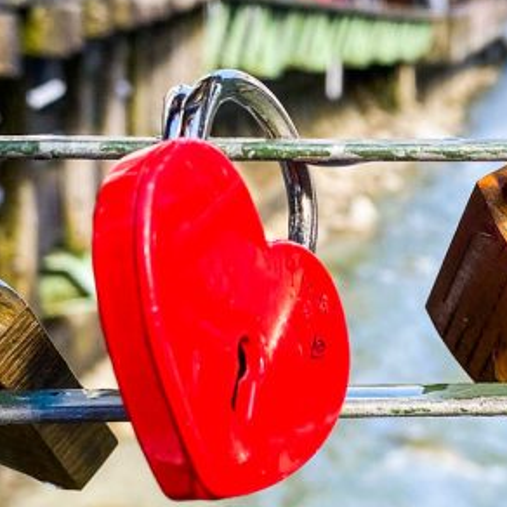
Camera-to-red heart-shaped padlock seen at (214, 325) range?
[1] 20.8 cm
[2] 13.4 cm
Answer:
1
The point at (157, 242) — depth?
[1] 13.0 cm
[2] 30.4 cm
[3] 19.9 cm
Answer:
3
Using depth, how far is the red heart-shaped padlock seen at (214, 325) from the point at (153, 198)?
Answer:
1.7 cm
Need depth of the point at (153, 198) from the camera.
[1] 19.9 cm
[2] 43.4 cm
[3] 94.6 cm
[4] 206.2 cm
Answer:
1
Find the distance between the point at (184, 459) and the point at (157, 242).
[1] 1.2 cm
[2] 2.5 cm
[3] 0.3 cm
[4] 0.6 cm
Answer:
2
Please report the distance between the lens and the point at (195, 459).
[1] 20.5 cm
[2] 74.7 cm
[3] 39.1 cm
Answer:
1
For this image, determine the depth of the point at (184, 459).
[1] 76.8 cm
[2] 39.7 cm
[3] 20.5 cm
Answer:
3
